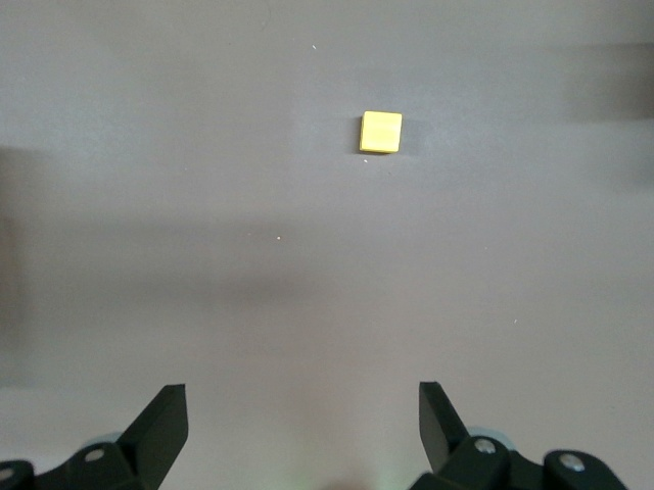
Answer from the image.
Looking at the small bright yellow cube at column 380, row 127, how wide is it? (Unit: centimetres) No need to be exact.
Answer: About 5 centimetres across.
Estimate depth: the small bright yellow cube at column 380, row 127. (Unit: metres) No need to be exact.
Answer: About 0.52 metres from the camera.
